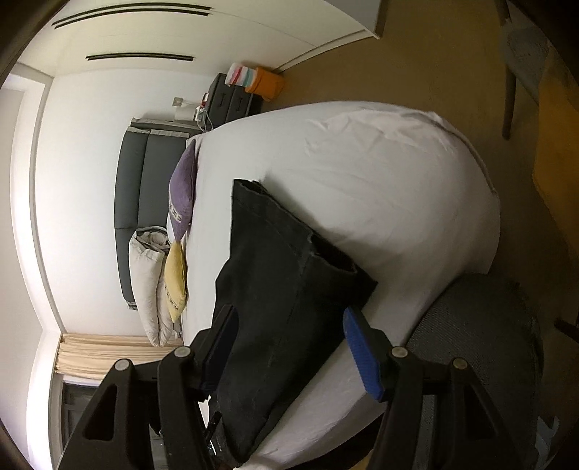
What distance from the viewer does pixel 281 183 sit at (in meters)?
0.228

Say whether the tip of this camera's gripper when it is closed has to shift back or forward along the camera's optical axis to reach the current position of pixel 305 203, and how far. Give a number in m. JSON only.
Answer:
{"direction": "forward", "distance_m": 0.062}

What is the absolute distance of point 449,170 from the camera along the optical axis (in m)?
0.102

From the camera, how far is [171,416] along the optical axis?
1.70 inches

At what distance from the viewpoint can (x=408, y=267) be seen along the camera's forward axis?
125 mm

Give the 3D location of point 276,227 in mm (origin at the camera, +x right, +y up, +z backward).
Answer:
(-10, 17, -196)

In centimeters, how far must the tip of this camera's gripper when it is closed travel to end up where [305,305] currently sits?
2.0

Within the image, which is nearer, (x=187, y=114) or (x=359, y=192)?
(x=359, y=192)

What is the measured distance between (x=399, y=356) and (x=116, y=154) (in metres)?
2.351

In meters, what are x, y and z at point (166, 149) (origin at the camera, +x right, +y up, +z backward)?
(-1.059, 0.858, -1.612)

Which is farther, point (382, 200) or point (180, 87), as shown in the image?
point (180, 87)

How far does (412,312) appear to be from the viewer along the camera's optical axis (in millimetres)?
127

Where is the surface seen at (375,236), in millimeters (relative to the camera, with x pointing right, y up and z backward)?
(58, 7, -138)

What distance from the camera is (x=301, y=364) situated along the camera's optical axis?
0.157 metres

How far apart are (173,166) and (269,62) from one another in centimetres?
119.4

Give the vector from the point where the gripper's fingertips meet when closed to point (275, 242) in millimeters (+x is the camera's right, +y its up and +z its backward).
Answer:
(-11, 41, -69)

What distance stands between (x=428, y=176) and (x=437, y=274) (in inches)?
2.38

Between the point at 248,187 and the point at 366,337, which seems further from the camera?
the point at 248,187

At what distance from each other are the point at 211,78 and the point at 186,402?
7.873ft

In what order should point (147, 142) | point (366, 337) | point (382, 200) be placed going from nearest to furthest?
1. point (366, 337)
2. point (382, 200)
3. point (147, 142)

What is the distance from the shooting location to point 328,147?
6.81 inches

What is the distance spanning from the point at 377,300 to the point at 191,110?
2.193 m

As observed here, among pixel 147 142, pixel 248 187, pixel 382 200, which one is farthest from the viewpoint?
pixel 147 142

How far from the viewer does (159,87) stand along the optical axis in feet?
4.710

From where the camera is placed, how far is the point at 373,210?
5.51 inches

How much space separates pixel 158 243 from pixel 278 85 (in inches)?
61.31

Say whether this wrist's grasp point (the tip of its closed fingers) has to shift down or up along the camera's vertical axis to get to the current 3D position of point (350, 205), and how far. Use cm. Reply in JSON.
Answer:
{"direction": "up", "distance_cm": 6.6}
